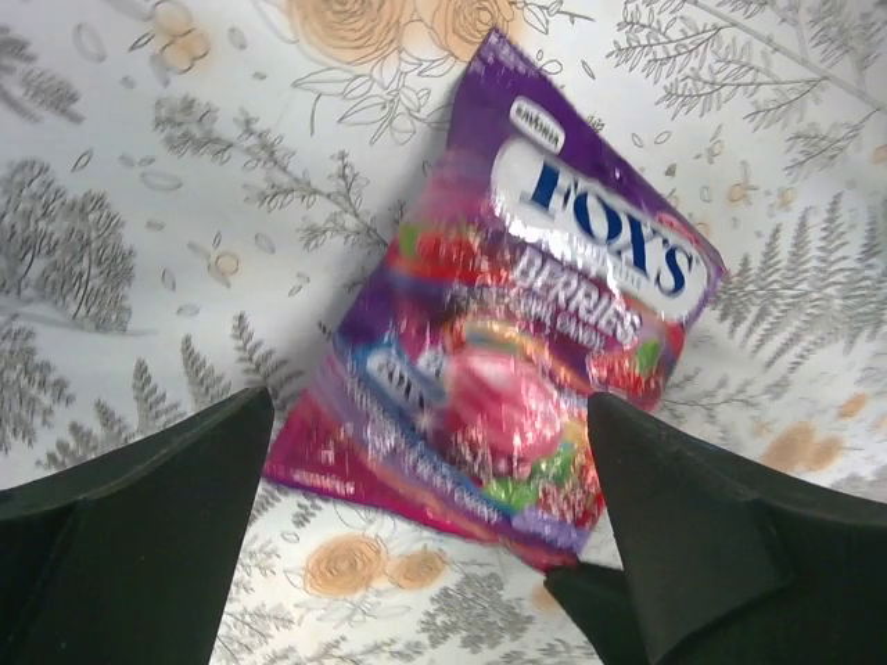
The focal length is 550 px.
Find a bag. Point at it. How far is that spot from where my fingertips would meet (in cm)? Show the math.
Where the fingertips would meet: pixel (427, 403), depth: about 14.9 cm
Bag: pixel (541, 283), depth: about 17.9 cm
Forward = object depth - fingertip depth = 17.9 - 14.9 = 3.0 cm
Right of the fingertips: about 3.7 cm
Down from the fingertips: about -3.6 cm
Straight-line distance = sqrt(forward^2 + right^2 + down^2) = sqrt(3.0^2 + 3.7^2 + (-3.6)^2) = 6.0 cm
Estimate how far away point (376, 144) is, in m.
0.182
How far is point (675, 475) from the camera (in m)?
0.097
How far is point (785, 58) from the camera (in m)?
0.222
